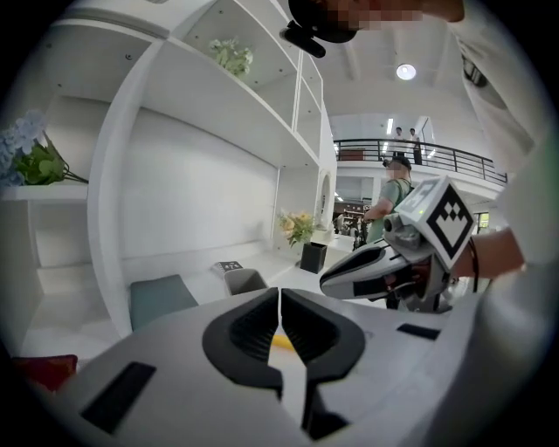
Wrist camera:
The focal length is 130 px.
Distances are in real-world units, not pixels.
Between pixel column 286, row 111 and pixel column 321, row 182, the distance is 1.085 m.
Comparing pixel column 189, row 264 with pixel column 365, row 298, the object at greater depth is pixel column 189, row 264.
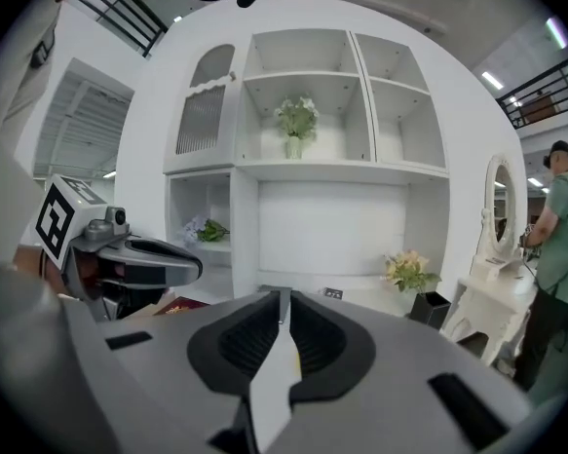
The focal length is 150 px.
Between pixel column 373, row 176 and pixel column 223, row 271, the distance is 0.784 m.
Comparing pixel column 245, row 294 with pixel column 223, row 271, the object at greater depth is pixel column 223, row 271.
